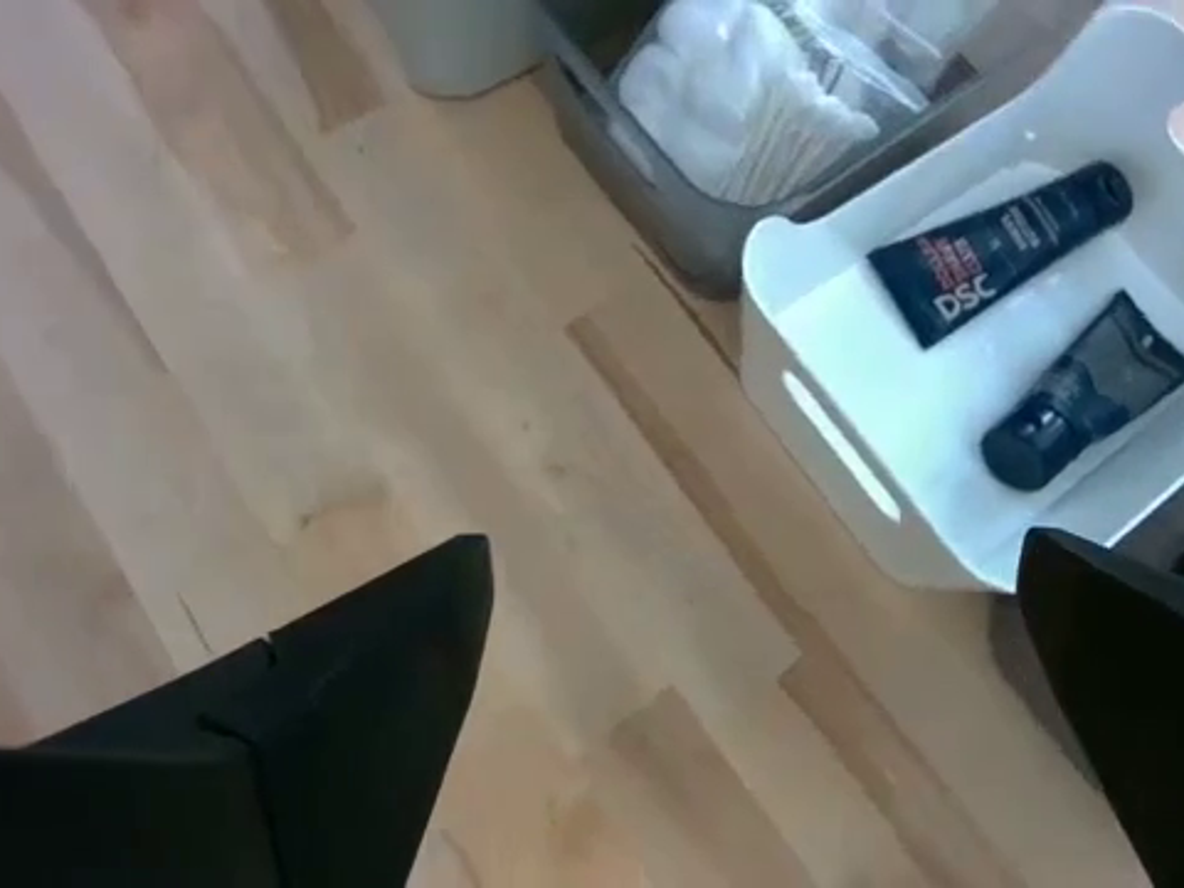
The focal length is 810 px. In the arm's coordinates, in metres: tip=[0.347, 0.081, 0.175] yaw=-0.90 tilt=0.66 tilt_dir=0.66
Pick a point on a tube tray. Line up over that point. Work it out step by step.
Tube tray: pixel (904, 534)
Spot straight below the gripper: (726, 650)
Offset right in the image: about 0.053 m
Offset up in the image: about 0.033 m
Image right, in the arm's axes = (cos(yaw), sin(yaw)) = (cos(-0.90), sin(-0.90)) = (0.622, -0.783)
Image up, in the arm's axes = (-sin(yaw), cos(yaw)) = (0.783, 0.622)
Move = offset right * image right + offset up * image up = 0.053 * (0.622, -0.783) + 0.033 * (0.783, 0.622) = (0.059, -0.021) m
Goal = tip + move = (0.347, 0.081) + (0.059, -0.021) = (0.406, 0.060) m
Length of the move = sqrt(0.059^2 + (-0.021)^2) = 0.063 m
Already lined up (within 0.02 m)? 0.063 >= 0.02, so no
